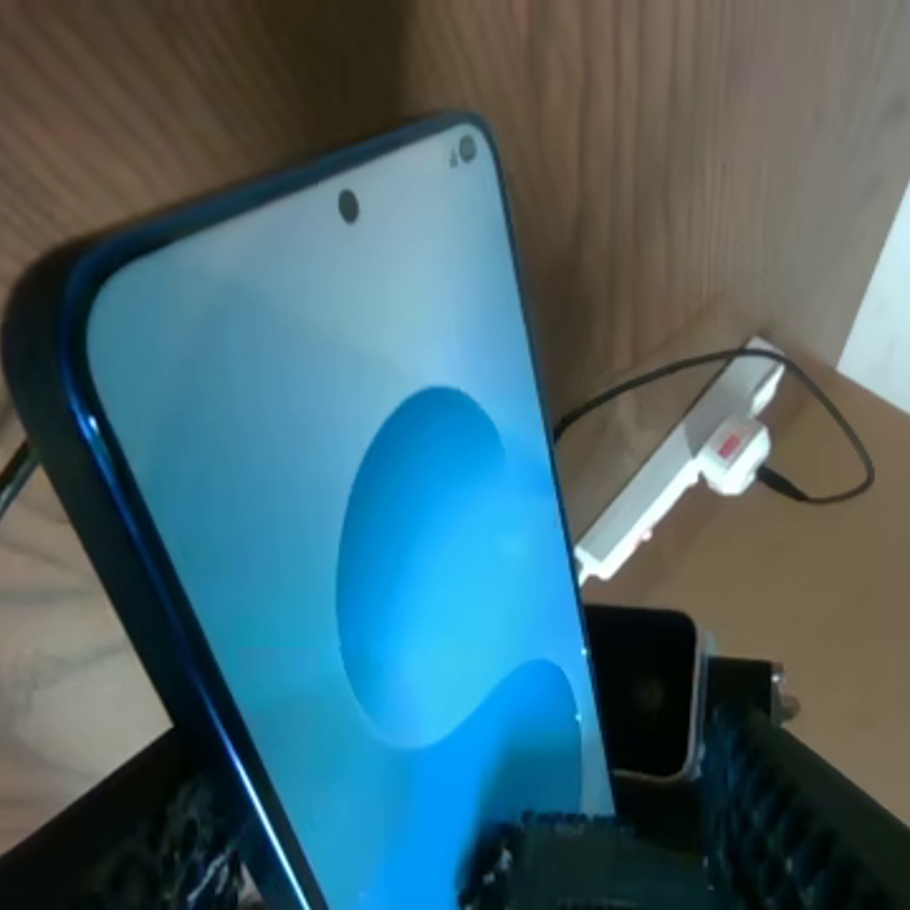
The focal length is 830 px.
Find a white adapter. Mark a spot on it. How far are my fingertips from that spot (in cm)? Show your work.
Where the fingertips would meet: pixel (477, 747), depth ≈ 9.5 cm
White adapter: pixel (719, 443), depth ≈ 55.8 cm
Ahead = object depth - fingertip depth = 55.8 - 9.5 = 46.3 cm
Right of the fingertips ≈ 15.9 cm
Down from the fingertips ≈ -4.2 cm
Distance = √(ahead² + right² + down²) = √(46.3² + 15.9² + (-4.2)²) = 49.1 cm
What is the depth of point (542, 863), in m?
0.121
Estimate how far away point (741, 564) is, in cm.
97.1
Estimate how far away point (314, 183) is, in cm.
7.9
